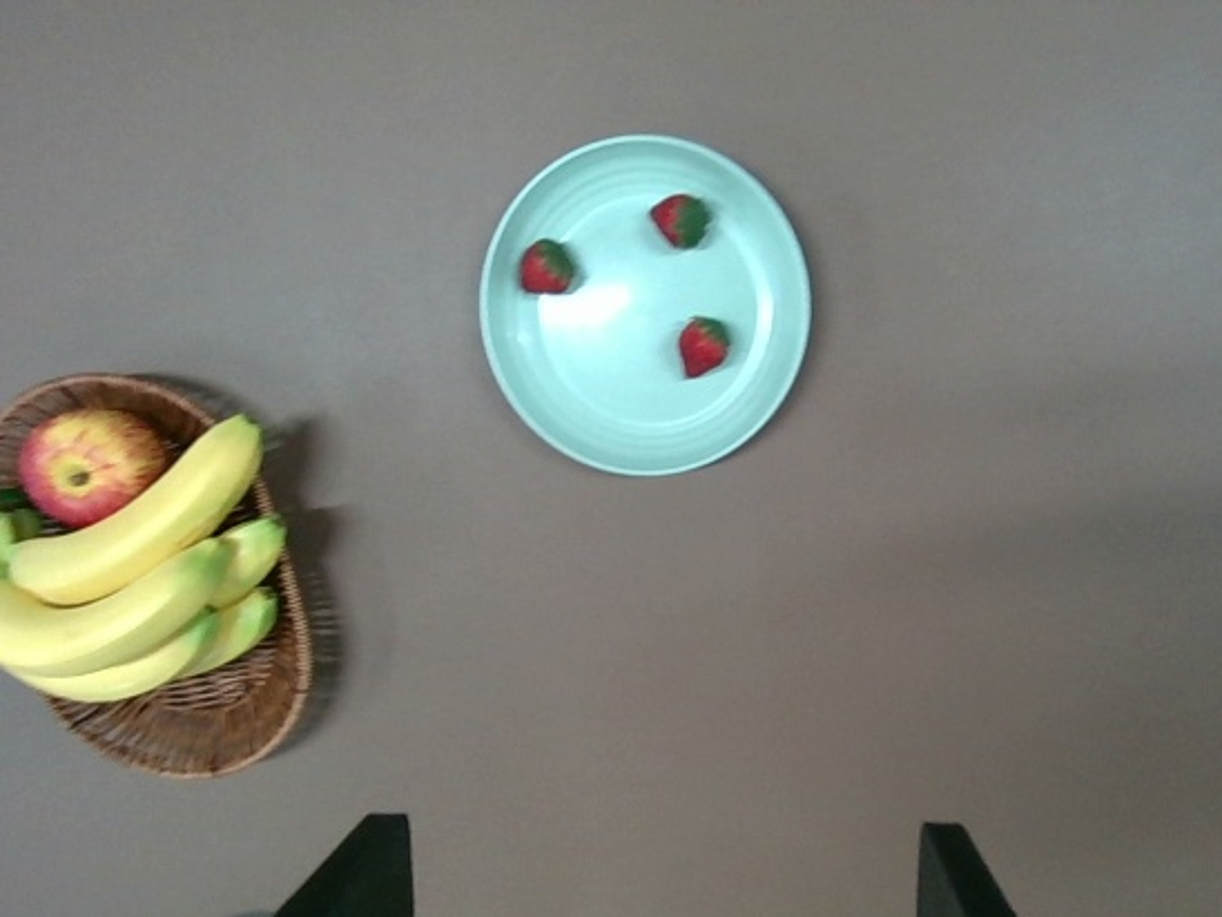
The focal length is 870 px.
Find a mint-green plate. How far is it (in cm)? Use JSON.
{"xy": [587, 367], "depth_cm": 55.0}
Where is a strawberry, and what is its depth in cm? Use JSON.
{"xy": [681, 217], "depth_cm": 50.0}
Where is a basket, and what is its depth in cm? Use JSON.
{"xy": [201, 726], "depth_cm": 61.2}
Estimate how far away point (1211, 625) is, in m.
0.579
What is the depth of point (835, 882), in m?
0.636
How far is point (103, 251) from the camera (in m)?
0.548
